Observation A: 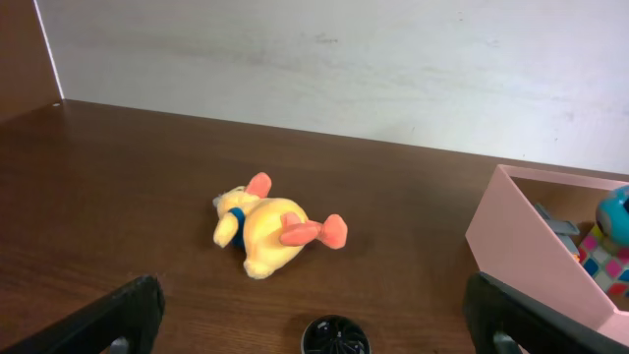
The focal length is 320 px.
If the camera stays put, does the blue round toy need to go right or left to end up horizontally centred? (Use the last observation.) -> left
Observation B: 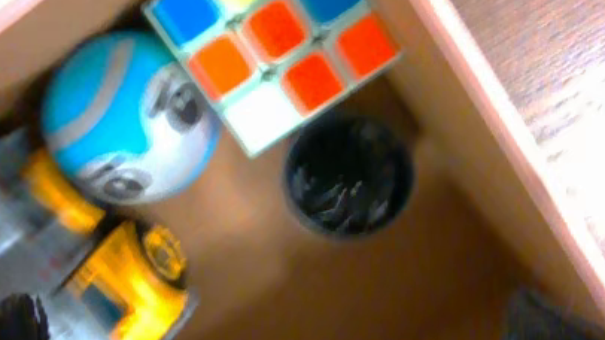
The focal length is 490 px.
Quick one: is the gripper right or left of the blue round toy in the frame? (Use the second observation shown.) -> right
